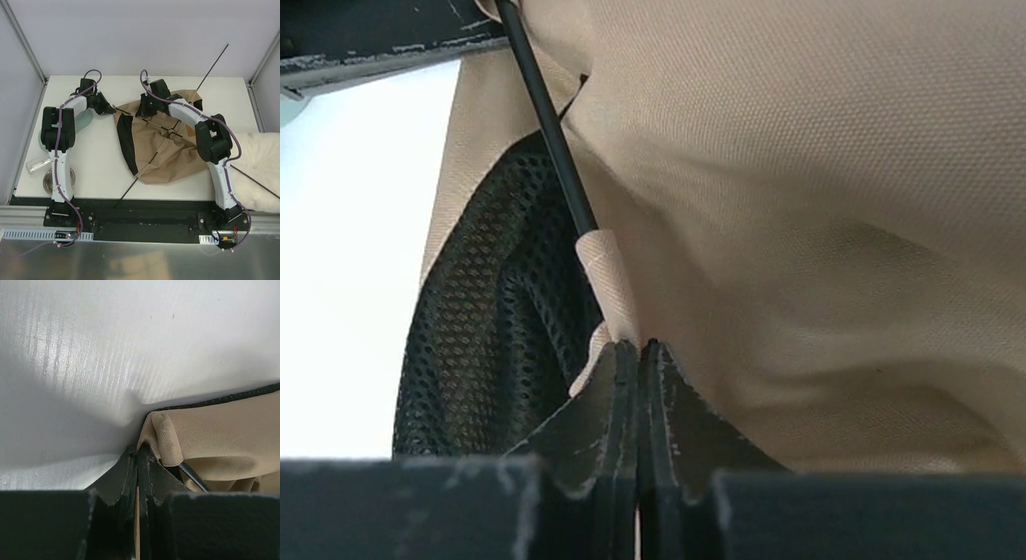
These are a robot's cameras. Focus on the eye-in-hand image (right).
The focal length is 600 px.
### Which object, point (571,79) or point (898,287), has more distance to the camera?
Point (571,79).

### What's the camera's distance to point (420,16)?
Roughly 18 cm.

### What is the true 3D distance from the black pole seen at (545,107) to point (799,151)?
Roughly 8 cm.

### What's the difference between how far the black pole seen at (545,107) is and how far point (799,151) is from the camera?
Roughly 3 cm.

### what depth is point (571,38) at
Roughly 18 cm.

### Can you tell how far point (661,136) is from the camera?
Roughly 16 cm.

